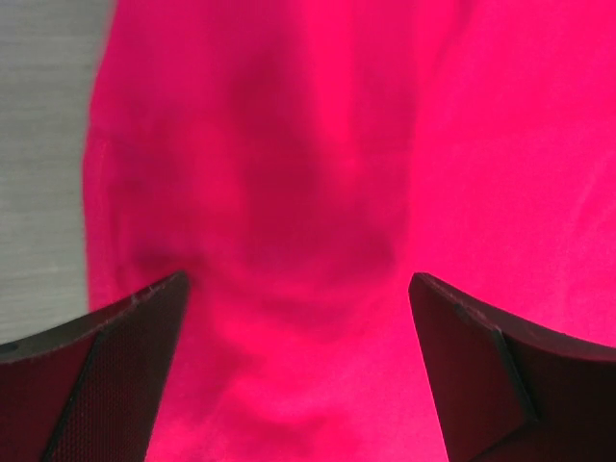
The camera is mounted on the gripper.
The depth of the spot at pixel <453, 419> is 110 mm.
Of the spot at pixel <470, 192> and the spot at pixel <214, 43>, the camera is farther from the spot at pixel <470, 192>.
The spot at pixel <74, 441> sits 77 mm from the camera.
